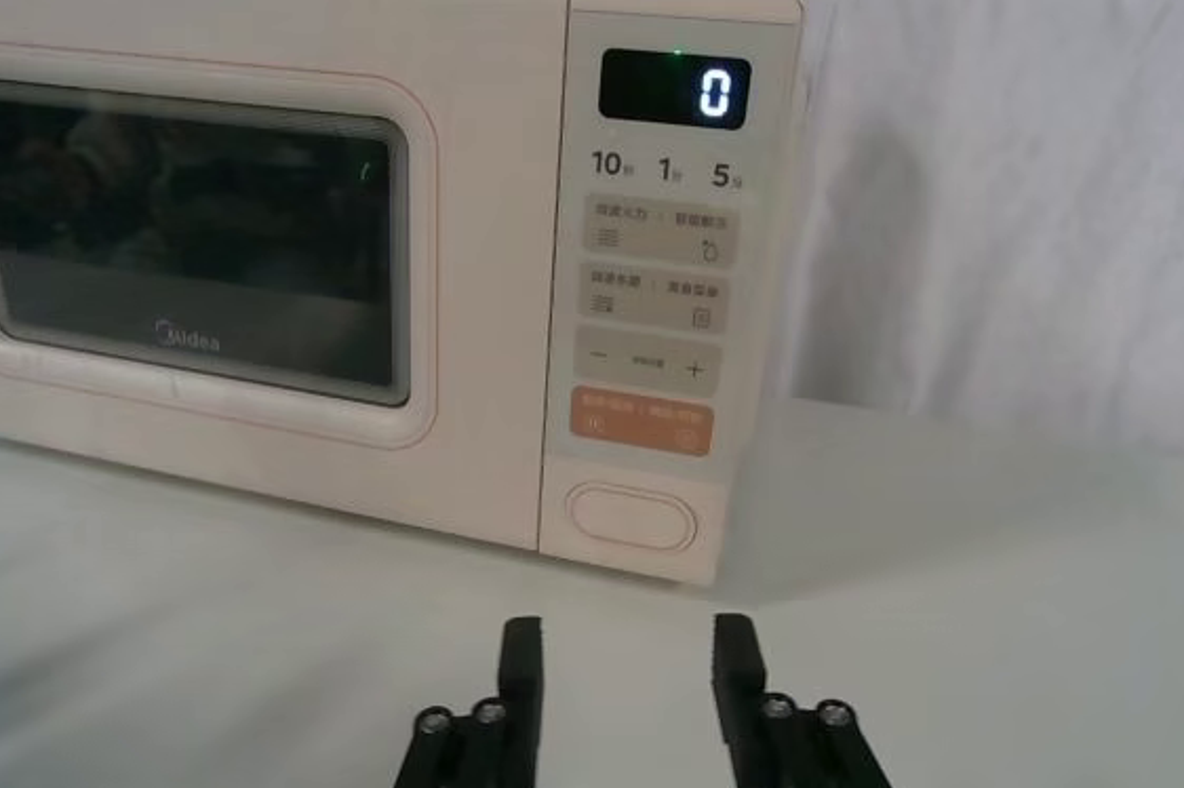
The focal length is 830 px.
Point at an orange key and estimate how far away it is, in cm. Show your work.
Position in the image: (641, 422)
Opposite edges: (571, 410), (711, 432)
Span in pixels = √((711 - 571)² + (432 - 410)²) = 142 px
Real span ≈ 5.8 cm
Depth = focal length × real span / span in pixels = 830 × 5.8 / 142 = 33.9 cm
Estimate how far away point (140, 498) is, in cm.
41.5
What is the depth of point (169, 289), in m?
0.382
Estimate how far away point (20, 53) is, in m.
0.344
